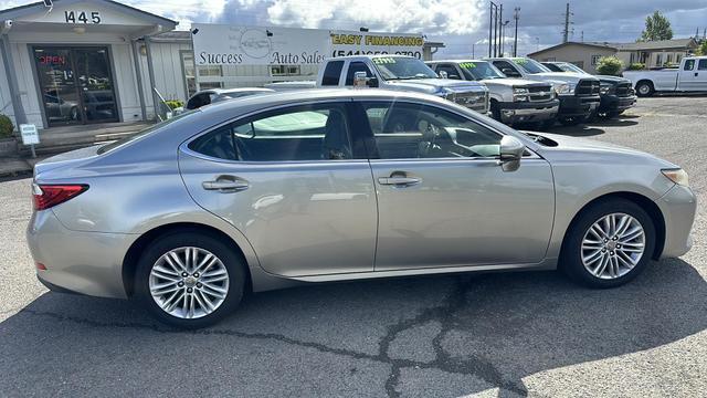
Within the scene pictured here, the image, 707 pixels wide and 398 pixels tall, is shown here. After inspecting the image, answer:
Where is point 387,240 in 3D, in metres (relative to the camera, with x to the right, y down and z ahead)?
(0.24, 0.29, 3.53)

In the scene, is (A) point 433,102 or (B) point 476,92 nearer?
(A) point 433,102

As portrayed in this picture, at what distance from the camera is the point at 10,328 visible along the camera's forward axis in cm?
356

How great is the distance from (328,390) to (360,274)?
0.98 meters

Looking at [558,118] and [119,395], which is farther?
[558,118]

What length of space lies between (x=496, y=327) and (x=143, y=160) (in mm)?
2630

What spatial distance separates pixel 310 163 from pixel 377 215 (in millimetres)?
580

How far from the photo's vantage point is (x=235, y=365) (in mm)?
3078

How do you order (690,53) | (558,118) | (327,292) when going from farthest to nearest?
(690,53) > (558,118) > (327,292)

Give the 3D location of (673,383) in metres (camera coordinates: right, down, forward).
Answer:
(1.77, 1.02, 2.77)

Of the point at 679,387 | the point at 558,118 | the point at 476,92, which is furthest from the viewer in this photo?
the point at 558,118

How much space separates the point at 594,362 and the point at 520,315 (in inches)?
25.1

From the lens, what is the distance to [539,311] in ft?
11.8

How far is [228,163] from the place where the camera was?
3.38m

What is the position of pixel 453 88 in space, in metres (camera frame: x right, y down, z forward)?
(2.06, -2.27, 10.34)

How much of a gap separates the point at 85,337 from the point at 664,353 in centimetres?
375

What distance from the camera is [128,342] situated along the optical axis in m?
3.37

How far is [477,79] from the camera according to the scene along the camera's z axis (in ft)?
43.7

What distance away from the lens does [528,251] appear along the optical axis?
372 centimetres

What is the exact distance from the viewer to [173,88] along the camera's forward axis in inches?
640

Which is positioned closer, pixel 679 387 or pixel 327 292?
pixel 679 387

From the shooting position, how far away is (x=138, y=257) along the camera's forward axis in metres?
3.41

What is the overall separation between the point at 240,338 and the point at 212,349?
0.20 metres
